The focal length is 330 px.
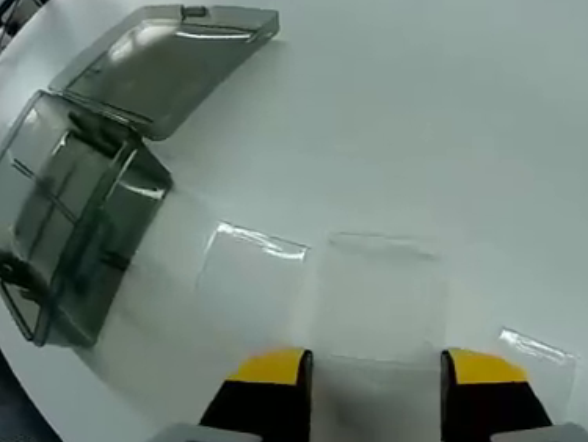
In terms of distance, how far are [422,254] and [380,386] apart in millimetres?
61

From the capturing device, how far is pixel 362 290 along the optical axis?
0.453 ft

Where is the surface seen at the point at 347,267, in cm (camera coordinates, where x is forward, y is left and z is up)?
(14.3, -2.3, -2.0)

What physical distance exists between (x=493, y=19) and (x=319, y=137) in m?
0.18

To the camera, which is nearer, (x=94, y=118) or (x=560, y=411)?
(x=560, y=411)

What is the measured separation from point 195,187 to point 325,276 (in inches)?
3.40

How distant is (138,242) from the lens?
0.17 meters

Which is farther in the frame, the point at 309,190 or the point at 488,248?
the point at 309,190

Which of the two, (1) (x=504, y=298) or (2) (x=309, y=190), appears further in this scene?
(2) (x=309, y=190)

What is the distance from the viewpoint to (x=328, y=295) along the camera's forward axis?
0.461 feet

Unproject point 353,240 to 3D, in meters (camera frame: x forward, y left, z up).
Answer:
(0.147, -0.027, -0.009)

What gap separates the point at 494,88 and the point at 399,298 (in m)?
0.14

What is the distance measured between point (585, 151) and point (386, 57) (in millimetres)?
140

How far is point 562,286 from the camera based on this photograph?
11.6 cm

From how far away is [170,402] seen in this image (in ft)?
0.45

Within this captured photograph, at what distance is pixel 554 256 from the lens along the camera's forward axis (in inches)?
4.79

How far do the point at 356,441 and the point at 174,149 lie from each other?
0.594 ft

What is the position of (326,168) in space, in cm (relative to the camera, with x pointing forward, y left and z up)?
(16.3, -1.6, 2.6)

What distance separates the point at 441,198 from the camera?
0.14 metres

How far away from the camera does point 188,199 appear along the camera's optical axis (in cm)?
17.4

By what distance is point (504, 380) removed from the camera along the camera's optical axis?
73 millimetres
